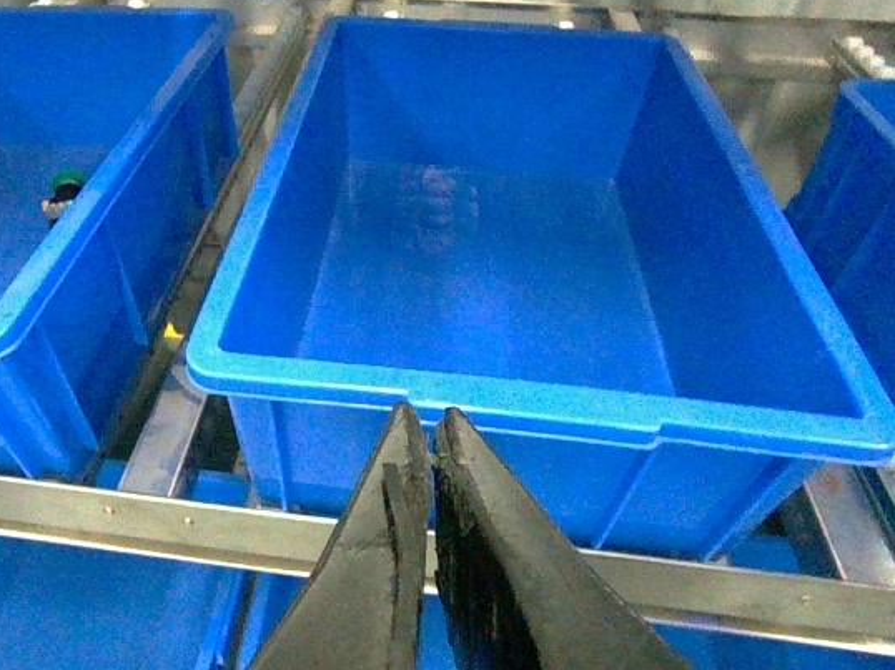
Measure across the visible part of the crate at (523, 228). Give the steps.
Physical size ≈ 34.9 cm
Edge pixels: (232, 242), (838, 317)
Size in pixels = √((838 − 232)² + (317 − 242)²) = 611 px
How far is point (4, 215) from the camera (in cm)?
70.4
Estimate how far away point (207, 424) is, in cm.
50.7
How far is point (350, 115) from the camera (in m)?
0.770
